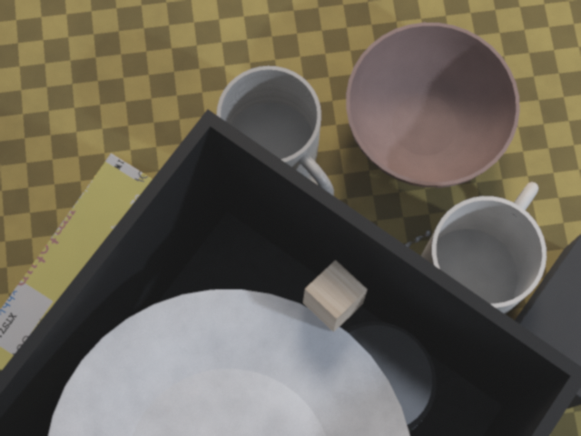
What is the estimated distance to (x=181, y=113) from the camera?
950 mm

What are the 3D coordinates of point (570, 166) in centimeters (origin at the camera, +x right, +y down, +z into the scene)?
(24.5, -4.5, 93.9)

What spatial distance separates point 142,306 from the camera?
0.862 meters

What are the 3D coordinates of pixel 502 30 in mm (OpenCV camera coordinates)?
(192, -170, 972)

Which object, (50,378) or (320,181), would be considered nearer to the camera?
(50,378)

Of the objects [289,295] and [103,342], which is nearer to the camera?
[103,342]

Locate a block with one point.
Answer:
(334,295)

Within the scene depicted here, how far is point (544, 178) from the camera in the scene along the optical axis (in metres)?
0.936

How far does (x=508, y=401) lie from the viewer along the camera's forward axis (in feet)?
2.805

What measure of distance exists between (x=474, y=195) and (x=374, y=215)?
3.50 inches

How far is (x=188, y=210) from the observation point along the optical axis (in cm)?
80.2

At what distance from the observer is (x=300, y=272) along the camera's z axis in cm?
91.1

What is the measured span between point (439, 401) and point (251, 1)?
1.293 feet

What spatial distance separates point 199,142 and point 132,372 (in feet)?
0.529

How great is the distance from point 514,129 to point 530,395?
0.229 meters

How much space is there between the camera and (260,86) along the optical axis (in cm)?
91.1

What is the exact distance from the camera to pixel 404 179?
87.4cm

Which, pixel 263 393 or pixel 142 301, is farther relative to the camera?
pixel 142 301
